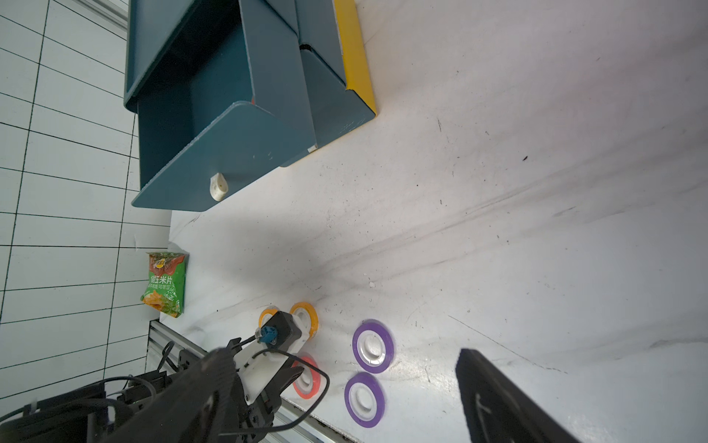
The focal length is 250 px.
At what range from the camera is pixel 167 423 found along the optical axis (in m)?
0.063

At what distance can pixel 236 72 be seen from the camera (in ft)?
0.872

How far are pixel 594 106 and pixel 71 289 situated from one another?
0.951 metres

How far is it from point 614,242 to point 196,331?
27.08 inches

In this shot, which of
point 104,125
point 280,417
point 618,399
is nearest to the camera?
point 618,399

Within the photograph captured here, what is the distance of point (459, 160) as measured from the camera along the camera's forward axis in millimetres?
279

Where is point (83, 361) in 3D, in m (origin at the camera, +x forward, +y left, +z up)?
(0.585, 0.622, -0.310)

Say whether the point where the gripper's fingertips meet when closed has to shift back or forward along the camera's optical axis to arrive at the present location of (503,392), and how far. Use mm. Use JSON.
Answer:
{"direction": "back", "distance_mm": 23}

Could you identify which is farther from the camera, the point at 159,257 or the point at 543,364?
the point at 159,257

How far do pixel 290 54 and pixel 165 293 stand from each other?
2.019ft

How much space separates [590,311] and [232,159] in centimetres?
31.7

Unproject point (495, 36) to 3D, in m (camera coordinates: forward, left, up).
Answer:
(0.270, -0.164, 0.188)

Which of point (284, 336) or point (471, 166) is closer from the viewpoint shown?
point (471, 166)

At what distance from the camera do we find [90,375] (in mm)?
594

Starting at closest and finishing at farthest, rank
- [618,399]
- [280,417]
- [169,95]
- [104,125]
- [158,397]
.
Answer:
[158,397] < [618,399] < [169,95] < [280,417] < [104,125]

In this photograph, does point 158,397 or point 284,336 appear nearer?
point 158,397

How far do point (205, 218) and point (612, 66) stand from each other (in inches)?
26.80

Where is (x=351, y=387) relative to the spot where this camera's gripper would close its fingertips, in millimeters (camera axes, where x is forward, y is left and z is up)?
(227, -8, -150)

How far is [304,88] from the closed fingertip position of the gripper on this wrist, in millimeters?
186

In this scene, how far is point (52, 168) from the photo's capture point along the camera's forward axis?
1.786 feet

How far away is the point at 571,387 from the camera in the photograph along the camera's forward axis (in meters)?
0.209

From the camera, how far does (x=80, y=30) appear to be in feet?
1.907

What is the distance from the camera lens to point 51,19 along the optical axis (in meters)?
0.547

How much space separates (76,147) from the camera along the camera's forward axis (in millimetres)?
575

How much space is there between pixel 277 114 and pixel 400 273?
219mm

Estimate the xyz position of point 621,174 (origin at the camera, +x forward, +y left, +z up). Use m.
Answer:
(0.206, -0.230, 0.037)

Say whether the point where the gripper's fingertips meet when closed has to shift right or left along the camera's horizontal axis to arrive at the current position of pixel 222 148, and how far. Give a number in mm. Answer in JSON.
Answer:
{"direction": "left", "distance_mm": 90}
